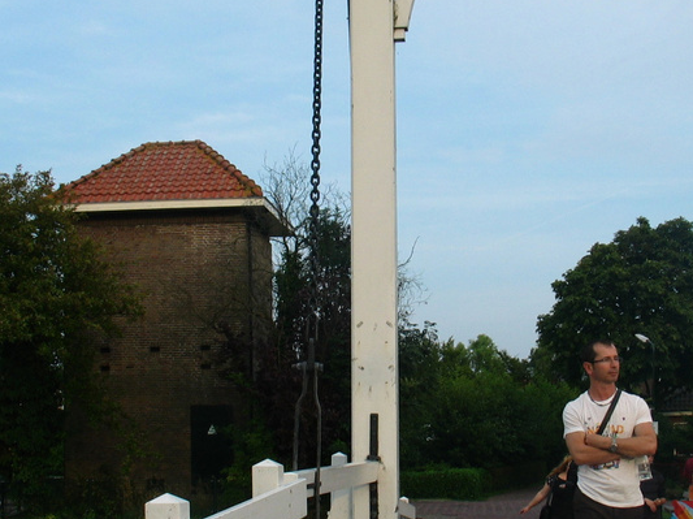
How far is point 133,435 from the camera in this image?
26.0 metres

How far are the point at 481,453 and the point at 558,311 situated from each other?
781 cm

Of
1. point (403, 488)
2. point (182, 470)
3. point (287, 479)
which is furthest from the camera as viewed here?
point (403, 488)

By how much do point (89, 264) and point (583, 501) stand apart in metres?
20.4

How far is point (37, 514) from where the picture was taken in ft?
78.9

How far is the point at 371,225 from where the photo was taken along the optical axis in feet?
22.2

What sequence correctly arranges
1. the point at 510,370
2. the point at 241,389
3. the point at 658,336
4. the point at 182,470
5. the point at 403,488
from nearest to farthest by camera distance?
the point at 241,389
the point at 182,470
the point at 403,488
the point at 658,336
the point at 510,370

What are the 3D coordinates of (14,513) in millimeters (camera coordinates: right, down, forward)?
(-7540, 5775, 24976)

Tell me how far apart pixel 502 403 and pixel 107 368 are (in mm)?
22231

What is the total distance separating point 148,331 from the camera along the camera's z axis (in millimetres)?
28855

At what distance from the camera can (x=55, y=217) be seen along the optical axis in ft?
78.7

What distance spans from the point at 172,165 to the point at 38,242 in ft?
22.7

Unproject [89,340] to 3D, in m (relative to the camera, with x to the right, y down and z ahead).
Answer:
(-6.01, 1.89, 25.73)

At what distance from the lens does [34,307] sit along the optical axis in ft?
75.8

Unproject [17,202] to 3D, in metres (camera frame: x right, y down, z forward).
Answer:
(-7.01, -1.21, 23.65)

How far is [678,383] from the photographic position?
148ft

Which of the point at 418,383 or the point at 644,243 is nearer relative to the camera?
the point at 418,383

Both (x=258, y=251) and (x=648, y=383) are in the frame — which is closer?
(x=258, y=251)

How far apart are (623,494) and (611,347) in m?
0.69

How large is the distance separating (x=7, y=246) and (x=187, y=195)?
6278 mm

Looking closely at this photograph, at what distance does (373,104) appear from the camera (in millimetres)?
6919

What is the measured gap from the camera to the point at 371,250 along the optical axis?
6.72 m

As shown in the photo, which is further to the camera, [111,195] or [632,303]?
[632,303]
